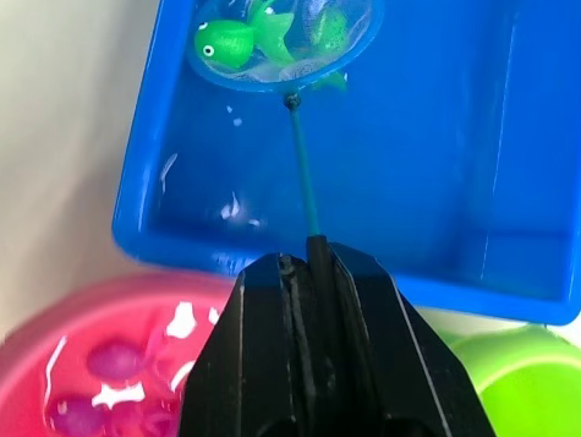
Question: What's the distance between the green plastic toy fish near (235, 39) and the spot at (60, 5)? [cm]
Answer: 7.9 cm

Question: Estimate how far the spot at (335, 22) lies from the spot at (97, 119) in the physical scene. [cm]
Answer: 10.5 cm

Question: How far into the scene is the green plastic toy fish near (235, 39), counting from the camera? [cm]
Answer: 18.0 cm

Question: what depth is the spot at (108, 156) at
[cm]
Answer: 19.7 cm

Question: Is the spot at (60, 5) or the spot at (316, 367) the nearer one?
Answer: The spot at (316, 367)

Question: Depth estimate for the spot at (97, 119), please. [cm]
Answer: 19.7 cm

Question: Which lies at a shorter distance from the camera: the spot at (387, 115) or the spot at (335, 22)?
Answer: The spot at (335, 22)

